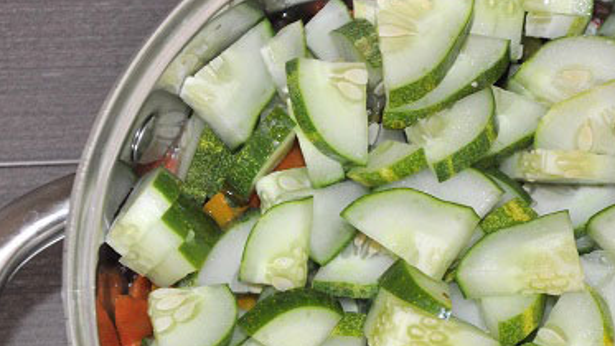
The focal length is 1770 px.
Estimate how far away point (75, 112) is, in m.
0.650
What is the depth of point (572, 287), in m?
0.537
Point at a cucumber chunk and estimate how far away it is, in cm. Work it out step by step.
Location: (523, 261)
Opposite edges: (455, 275), (576, 247)
Apparent span = sqrt((576 - 455)^2 + (275 - 247)^2) = 124 px
Physical span ≈ 3.7 cm
Distance = focal length * physical span / apparent span = 1770 * 3.7 / 124 = 52.8 cm
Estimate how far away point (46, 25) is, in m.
0.654
